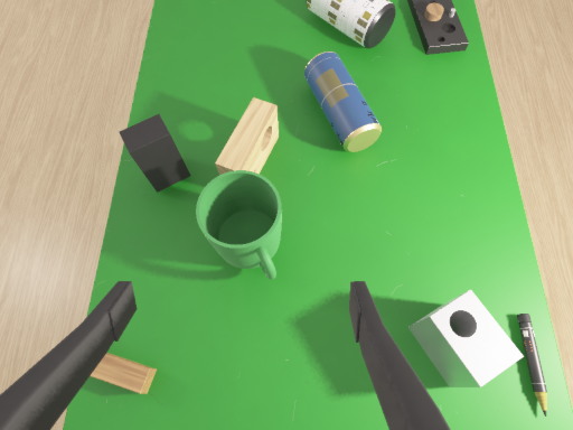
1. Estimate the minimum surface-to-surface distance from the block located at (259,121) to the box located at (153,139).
about 49 mm
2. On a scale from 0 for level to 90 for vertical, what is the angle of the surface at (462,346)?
about 0 deg
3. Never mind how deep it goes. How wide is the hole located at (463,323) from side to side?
about 25 mm
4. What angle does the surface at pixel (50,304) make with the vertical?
about 90 deg
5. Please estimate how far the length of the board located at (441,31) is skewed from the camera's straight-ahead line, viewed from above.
about 4 deg
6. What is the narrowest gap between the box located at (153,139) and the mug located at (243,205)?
about 73 mm
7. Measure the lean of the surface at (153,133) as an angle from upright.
about 88 deg
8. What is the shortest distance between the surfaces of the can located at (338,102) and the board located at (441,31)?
about 137 mm
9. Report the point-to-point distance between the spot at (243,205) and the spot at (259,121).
about 101 mm
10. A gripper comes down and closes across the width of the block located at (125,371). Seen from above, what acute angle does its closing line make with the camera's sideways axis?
about 71 deg
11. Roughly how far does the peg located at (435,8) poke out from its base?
about 11 mm
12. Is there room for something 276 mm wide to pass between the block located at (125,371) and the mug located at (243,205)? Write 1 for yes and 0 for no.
0
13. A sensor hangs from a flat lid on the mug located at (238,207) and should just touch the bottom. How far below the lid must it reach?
about 85 mm
